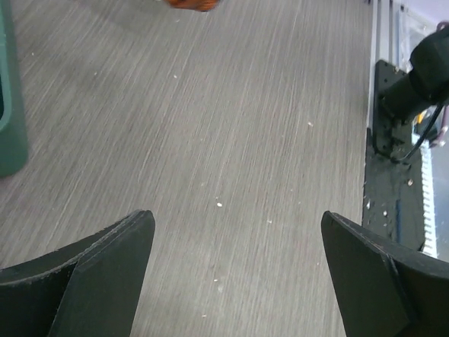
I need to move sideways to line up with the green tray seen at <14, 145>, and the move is 18.5 centimetres left.
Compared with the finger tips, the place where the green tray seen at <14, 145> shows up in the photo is higher.
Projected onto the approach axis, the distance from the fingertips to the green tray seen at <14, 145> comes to 9.8 centimetres.
